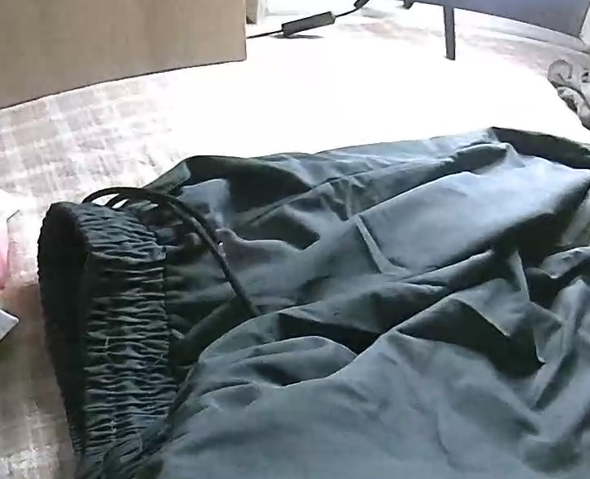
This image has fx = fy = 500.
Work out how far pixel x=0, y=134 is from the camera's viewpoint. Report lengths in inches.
Around 16.1 in.
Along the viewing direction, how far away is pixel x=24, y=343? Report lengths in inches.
About 9.2 in from the camera.
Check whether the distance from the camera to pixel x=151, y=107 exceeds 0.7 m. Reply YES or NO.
NO
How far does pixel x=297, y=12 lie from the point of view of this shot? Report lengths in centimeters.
Around 68.0 cm.
